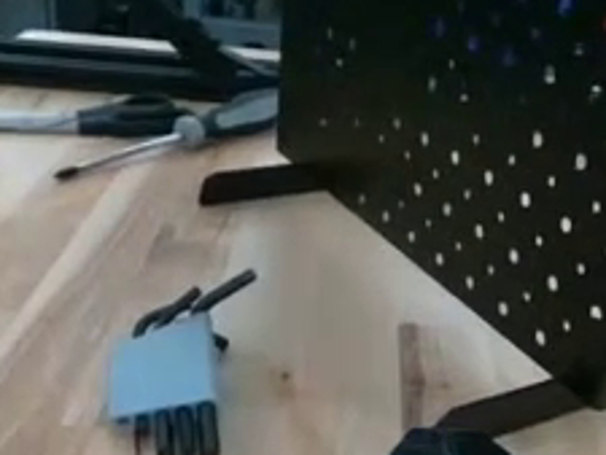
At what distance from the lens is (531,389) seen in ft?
1.20

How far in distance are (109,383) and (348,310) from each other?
124 mm

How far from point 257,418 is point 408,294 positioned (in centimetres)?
12.7

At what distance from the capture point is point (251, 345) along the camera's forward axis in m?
0.40

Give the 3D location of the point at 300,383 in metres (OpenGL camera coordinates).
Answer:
(-0.001, -0.068, -0.373)

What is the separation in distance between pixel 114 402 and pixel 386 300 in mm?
155

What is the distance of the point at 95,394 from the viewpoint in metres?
0.36

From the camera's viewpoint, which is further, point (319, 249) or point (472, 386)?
point (319, 249)

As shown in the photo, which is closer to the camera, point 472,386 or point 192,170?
point 472,386

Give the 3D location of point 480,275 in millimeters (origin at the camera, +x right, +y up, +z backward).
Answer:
(76, -21, -364)

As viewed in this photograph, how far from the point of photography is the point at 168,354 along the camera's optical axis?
14.04 inches

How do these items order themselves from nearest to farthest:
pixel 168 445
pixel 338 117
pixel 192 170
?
pixel 168 445 → pixel 338 117 → pixel 192 170

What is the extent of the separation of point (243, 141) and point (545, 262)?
36.3cm

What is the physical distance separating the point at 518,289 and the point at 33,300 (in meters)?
0.23

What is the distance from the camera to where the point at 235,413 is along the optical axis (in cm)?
35.2

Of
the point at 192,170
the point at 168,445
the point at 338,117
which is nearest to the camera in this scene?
the point at 168,445

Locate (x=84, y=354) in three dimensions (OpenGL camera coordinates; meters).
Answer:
(-0.096, -0.057, -0.388)

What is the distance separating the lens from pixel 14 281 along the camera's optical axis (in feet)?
1.46

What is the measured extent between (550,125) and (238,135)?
1.219 ft

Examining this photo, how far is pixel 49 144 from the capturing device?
62.8 cm

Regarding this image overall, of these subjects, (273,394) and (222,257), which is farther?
(222,257)

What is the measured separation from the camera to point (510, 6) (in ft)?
1.08

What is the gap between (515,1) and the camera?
32.7cm
